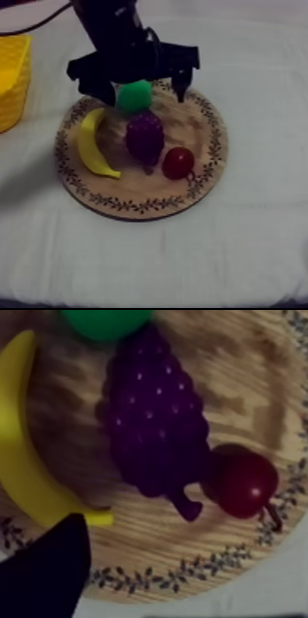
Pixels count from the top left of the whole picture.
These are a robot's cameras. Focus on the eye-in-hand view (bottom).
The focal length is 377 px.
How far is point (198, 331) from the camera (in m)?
0.279
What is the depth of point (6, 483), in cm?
23.3
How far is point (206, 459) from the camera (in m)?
0.255
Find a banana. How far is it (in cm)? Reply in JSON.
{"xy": [12, 438], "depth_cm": 23.1}
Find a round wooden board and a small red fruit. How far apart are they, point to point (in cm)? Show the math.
Round wooden board: at (263, 359), depth ≈ 29.1 cm
Small red fruit: at (242, 482), depth ≈ 25.9 cm
Offset across the image ≈ 9.5 cm
Depth offset = 29.1 − 25.9 = 3.2 cm
Total distance = √(offset across the image² + depth offset²) = √(9.5² + 3.2²) = 10.0 cm
